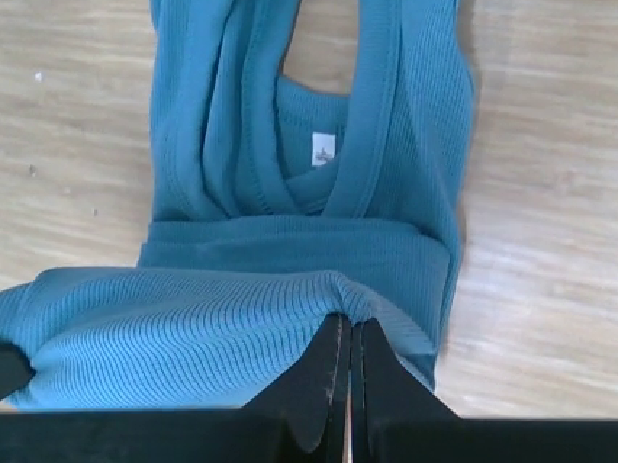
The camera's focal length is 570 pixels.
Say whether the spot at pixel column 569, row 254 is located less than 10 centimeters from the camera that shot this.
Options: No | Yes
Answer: No
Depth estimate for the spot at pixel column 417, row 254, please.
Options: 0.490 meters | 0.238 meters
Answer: 0.238 meters
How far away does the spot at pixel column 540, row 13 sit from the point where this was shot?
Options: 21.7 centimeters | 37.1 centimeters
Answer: 21.7 centimeters
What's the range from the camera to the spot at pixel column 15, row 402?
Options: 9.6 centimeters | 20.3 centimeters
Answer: 20.3 centimeters
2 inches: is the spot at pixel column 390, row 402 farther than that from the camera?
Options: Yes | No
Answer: Yes
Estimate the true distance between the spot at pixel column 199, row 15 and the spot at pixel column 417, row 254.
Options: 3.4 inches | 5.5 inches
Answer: 5.5 inches
